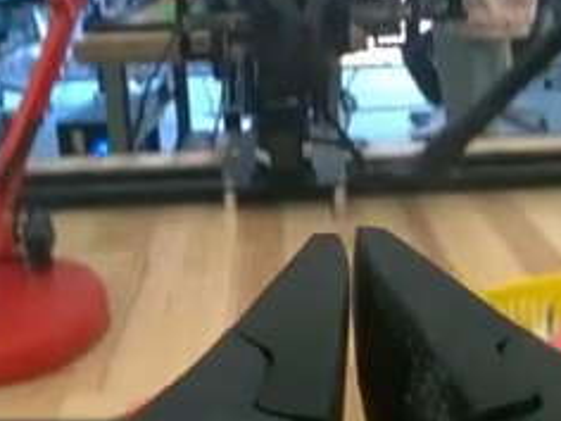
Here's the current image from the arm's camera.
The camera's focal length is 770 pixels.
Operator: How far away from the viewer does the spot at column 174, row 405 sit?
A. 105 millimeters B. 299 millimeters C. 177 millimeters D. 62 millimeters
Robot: D
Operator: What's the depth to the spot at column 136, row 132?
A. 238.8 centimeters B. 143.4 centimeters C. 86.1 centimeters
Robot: A
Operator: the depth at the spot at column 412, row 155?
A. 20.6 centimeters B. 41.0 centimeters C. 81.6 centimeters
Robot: C
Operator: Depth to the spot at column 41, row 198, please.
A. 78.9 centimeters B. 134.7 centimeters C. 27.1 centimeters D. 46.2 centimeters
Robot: A
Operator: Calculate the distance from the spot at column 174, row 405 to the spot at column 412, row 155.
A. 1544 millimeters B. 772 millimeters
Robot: B
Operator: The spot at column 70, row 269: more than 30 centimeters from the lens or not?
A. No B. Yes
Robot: B
